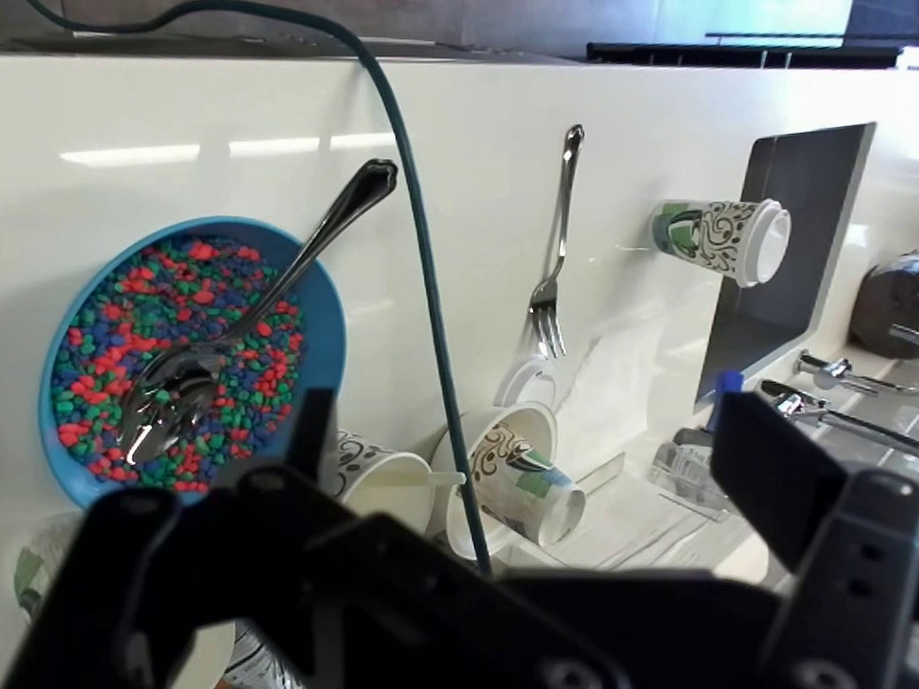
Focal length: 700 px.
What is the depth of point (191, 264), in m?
0.374
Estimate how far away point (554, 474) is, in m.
0.596
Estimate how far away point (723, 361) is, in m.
1.208
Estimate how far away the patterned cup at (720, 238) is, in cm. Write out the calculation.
Actual size: about 7.5 cm
Edges: (720, 201), (721, 273)
Size in the image = sqrt((721 - 720)^2 + (273 - 201)^2) = 72 px
Depth = focal length * actual size / size in the image = 700 * 7.5 / 72 = 72.9 cm
